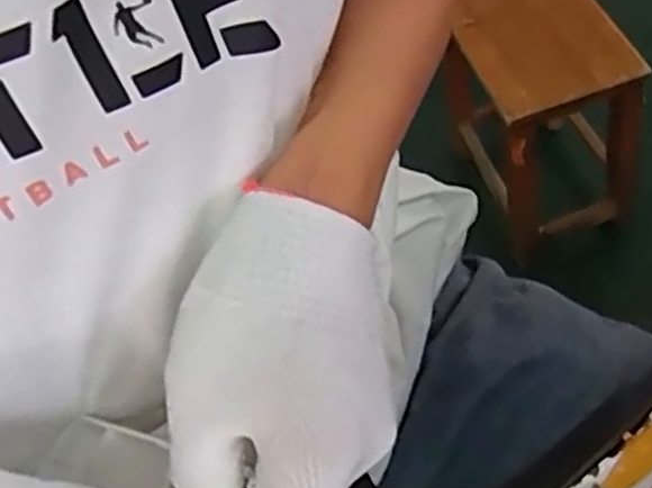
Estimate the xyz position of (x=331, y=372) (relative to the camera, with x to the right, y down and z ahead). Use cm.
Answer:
(0.4, 3.9, 24.5)

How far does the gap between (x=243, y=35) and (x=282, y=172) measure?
0.159 ft

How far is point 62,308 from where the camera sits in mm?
262

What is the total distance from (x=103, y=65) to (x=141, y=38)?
12 millimetres

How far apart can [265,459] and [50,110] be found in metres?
0.121

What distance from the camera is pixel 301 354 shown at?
0.242m

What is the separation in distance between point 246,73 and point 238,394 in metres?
0.101

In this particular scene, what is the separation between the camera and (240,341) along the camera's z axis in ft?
0.807

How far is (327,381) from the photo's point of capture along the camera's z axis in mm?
243

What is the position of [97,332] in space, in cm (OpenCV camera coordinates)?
(-7.2, 2.7, 27.6)

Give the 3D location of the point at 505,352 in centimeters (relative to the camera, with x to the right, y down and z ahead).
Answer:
(10.8, 6.4, 43.7)

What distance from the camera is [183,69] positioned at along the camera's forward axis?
233 mm

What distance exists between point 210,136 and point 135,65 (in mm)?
37

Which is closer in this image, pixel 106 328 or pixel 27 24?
pixel 27 24

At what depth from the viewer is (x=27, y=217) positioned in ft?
0.767

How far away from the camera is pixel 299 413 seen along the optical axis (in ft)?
0.787

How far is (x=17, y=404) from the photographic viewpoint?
10.84 inches

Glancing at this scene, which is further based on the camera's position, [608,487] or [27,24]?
[608,487]

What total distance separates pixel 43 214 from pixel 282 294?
0.233ft

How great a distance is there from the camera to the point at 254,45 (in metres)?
0.243
